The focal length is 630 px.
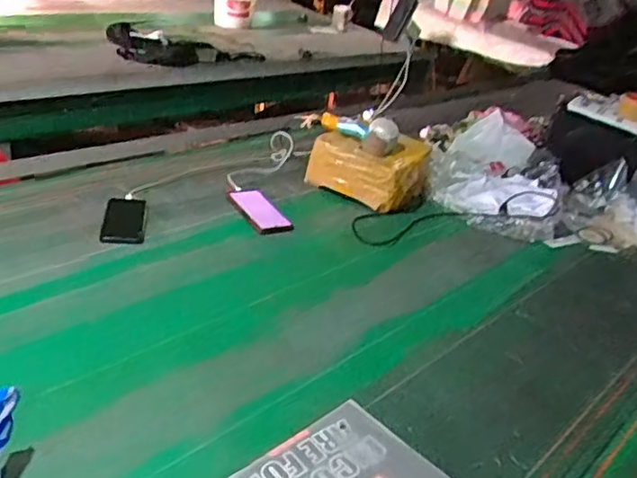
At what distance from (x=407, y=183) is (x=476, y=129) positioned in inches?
21.56

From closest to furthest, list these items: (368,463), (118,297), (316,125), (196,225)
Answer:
1. (368,463)
2. (118,297)
3. (196,225)
4. (316,125)

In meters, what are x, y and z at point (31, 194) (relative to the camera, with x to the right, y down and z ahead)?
(-0.587, -0.091, 1.287)

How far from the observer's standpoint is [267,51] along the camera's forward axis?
2.537 meters

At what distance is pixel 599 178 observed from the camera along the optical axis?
5.145 ft

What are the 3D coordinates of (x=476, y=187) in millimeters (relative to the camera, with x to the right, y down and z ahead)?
(392, -129, 1565)

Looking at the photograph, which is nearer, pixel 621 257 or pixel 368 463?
pixel 368 463

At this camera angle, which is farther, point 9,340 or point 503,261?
point 503,261

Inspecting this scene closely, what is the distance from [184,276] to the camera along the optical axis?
3.663 feet

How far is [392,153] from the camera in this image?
141.5cm

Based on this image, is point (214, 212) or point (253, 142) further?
point (253, 142)

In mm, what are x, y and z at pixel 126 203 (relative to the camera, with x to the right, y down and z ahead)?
(-392, -73, 1285)

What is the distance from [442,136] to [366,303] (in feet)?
3.345

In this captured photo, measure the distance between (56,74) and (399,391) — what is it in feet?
5.557

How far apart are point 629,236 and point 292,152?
0.813 meters

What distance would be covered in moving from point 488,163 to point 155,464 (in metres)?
1.182

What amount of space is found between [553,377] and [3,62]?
187.4cm

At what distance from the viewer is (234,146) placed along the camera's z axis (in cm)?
159.1

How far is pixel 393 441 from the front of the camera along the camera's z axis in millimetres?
728

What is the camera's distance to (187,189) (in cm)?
138.5

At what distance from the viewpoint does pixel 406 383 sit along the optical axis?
0.908 m

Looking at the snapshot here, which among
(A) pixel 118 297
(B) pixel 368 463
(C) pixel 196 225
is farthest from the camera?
(C) pixel 196 225

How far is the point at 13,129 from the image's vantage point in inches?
79.15
